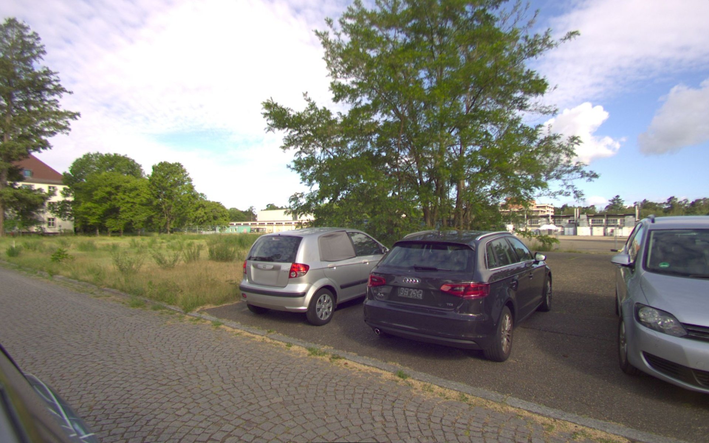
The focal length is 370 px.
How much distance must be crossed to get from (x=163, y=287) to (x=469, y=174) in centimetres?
824

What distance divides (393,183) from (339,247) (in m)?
5.00

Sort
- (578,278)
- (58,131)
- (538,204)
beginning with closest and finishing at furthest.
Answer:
1. (578,278)
2. (538,204)
3. (58,131)

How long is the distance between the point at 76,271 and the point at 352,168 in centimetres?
1031

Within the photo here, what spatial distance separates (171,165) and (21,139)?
18.4 m

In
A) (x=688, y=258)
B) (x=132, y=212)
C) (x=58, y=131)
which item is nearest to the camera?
(x=688, y=258)

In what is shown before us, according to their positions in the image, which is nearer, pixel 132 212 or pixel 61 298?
pixel 61 298

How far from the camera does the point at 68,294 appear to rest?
8987mm

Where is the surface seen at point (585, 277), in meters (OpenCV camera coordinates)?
(6.17, 1.46, 9.60)

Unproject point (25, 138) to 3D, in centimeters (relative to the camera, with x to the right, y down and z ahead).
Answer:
(-4415, -1087, 5029)

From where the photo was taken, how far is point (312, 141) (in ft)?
33.3

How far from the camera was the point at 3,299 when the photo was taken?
26.3 feet

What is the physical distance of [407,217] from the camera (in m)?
11.1

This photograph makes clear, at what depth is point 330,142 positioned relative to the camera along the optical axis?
34.1ft

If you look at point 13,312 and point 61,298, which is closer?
point 13,312

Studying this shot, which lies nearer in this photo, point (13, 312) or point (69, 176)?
point (13, 312)

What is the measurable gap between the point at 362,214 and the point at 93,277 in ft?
26.1

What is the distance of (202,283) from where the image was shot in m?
8.45

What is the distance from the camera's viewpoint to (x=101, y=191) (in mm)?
62118

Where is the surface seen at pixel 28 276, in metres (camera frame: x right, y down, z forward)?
(-11.22, 1.93, 12.90)

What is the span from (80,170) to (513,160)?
8959cm

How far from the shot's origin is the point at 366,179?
35.1ft

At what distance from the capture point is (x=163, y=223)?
54802mm
